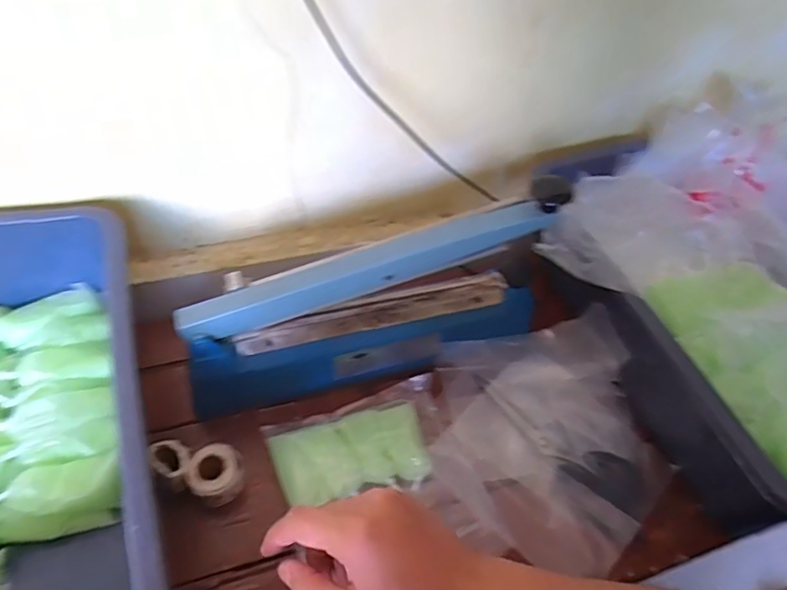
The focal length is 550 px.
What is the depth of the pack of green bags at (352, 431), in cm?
55.3
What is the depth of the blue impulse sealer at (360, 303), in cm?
57.7
